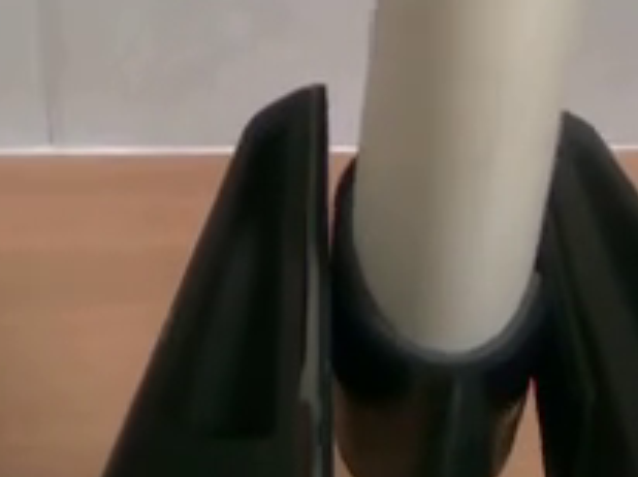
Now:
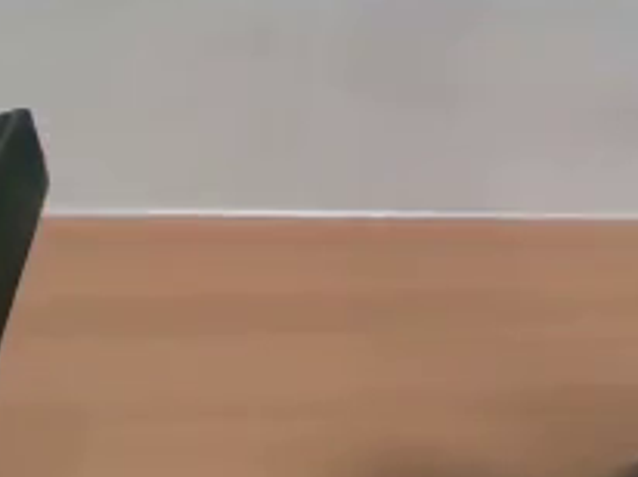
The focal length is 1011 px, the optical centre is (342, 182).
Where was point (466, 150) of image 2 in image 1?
[290, 77]
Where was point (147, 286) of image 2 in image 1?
out of view
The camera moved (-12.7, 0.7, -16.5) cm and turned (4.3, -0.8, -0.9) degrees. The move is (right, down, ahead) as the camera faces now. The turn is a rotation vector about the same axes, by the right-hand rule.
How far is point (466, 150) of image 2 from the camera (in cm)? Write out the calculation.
Same point in image 1: (290, 77)
Lens distortion: small
Without the rotation = (290, 77) rotated by (-4.3, 0.8, 0.9) degrees = (305, 153)
Disparity in x = 305 - 466 = -161 px
Pixels from centre = 305 - 342 = -37 px
Depth = (focal length * move right - pixels from centre * move ahead) / disparity = (1011 * (-12.7) - (-37) * (-16.5)) / (-161) = (-12839.7 - 610.5) / (-161) = -13450.2 / (-161) = 83.5 cm
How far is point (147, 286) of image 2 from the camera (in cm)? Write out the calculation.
Same point in image 1: out of view, so can't triangulate
Depth by eye: about 72.8 cm
